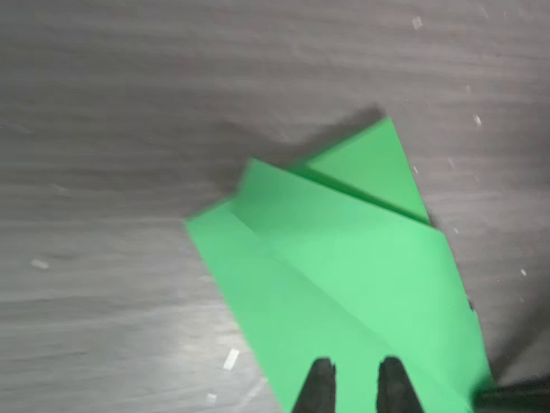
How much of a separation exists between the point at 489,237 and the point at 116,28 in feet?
0.615

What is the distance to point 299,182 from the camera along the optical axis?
0.164 m

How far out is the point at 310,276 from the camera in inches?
6.83

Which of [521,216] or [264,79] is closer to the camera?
[264,79]

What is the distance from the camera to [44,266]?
16.5cm

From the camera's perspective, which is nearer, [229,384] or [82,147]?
[82,147]

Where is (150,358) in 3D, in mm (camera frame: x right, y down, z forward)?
(-48, 57, 175)

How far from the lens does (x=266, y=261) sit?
0.171 metres

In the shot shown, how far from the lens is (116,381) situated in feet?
0.576

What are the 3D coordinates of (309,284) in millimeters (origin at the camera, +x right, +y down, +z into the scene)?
(17, 32, 175)

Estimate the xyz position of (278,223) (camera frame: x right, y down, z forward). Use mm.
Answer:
(3, 6, 167)

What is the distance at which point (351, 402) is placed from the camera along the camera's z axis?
187 millimetres

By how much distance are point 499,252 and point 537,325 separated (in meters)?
0.049

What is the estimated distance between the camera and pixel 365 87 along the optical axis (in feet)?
0.527

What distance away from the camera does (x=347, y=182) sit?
16.7 centimetres

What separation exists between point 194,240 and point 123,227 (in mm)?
27

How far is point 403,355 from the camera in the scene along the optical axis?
185mm

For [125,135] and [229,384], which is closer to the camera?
[125,135]

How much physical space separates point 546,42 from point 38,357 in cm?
26.0

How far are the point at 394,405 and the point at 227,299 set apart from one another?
0.107m

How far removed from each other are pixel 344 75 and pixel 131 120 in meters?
0.087
